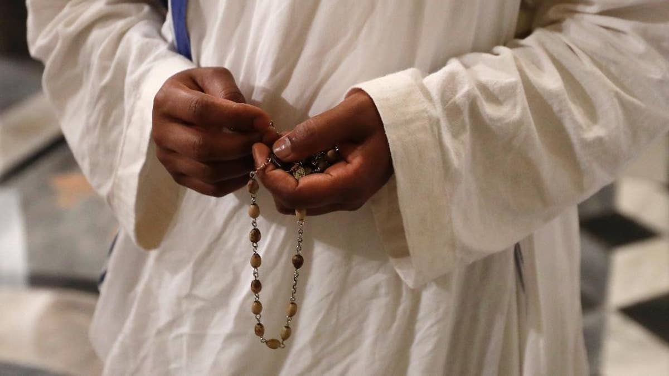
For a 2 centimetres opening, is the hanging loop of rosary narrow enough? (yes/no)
No

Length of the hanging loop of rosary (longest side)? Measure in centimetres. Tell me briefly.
Estimated 12.6 centimetres.

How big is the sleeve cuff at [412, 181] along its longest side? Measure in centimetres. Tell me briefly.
14.7 centimetres or so.

